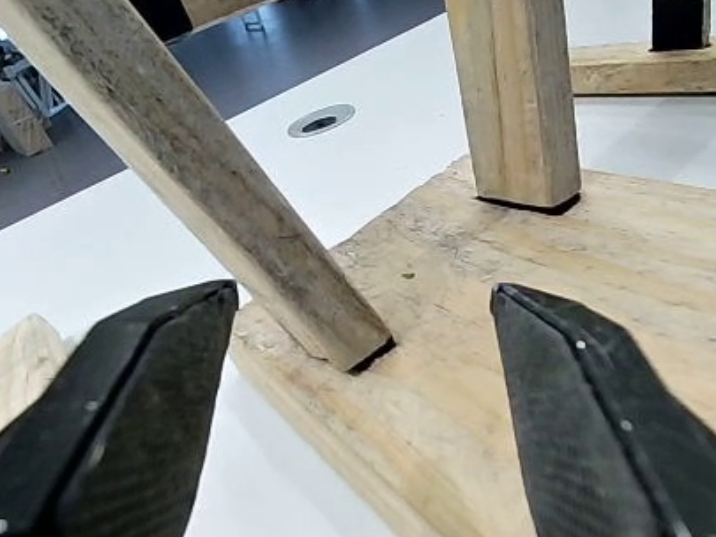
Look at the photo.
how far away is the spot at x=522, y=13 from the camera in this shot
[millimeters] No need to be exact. 165 millimeters.
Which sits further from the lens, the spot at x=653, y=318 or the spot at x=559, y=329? The spot at x=653, y=318.
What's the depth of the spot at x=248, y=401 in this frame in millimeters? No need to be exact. 198 millimeters.
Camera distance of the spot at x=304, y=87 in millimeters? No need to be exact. 536 millimeters.
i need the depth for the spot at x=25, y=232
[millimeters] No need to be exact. 433 millimeters.
